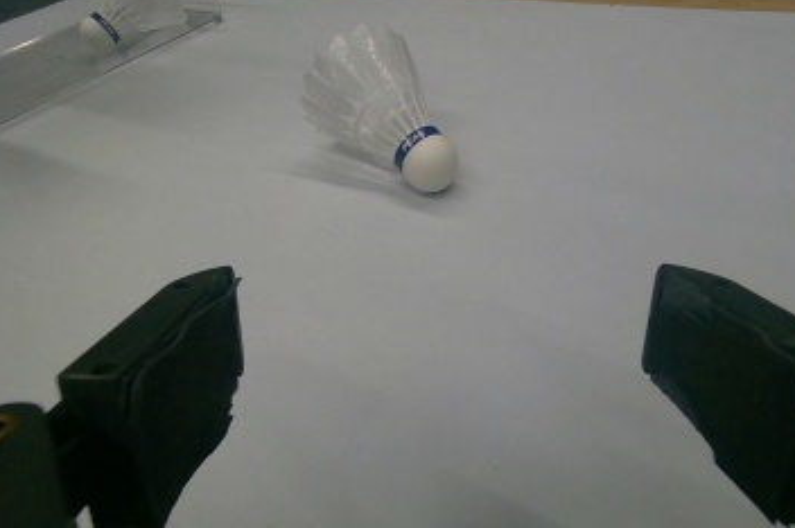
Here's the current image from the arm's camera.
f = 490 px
| longest side of the loose shuttlecock seen at <380, 104> (centimeters) | 7.4 |
| the loose shuttlecock seen at <380, 104> - width (centimeters) | 4.7 |
| estimated depth of the loose shuttlecock seen at <380, 104> (centimeters) | 22.0 |
